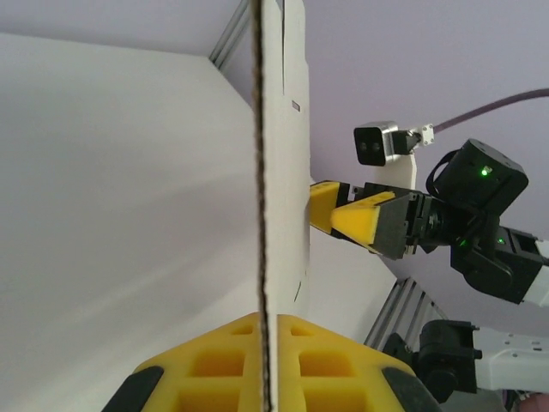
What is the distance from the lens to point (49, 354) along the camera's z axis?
29.9cm

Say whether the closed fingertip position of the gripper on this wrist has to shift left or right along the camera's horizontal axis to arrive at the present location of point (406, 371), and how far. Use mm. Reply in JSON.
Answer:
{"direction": "right", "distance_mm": 23}

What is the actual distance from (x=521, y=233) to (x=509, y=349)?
14.4 cm

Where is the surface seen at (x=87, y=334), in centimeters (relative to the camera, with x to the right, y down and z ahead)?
(-18.0, 12.5, 32.6)

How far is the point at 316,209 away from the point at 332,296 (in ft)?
0.957

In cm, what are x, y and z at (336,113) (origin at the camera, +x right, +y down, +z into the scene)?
(14.5, -20.5, 74.6)

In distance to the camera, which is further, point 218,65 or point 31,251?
point 218,65

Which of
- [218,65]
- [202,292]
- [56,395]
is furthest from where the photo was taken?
[218,65]

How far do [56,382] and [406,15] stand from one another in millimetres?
748

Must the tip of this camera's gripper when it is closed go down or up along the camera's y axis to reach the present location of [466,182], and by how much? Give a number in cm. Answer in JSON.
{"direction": "up", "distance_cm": 5.8}

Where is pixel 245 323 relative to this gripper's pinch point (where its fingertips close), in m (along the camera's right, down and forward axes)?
(-0.008, -0.006, -0.010)

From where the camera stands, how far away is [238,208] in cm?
57.7

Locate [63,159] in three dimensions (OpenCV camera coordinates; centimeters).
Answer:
(-26.9, -6.0, 43.1)

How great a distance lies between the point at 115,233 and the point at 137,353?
148mm

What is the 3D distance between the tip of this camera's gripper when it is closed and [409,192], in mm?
249

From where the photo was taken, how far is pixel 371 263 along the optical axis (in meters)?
0.713

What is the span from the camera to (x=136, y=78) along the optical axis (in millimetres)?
633

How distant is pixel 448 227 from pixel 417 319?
378 mm

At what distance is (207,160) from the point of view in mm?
606

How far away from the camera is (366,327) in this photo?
0.573 metres

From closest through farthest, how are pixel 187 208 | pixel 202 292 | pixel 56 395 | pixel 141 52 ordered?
pixel 56 395 → pixel 202 292 → pixel 187 208 → pixel 141 52

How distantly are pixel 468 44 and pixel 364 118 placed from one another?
0.222 metres

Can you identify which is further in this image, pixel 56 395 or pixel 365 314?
pixel 365 314

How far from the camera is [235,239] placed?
528mm

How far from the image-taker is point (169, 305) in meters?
0.393

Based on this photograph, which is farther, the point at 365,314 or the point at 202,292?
the point at 365,314

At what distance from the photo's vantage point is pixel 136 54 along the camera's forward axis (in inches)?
26.92
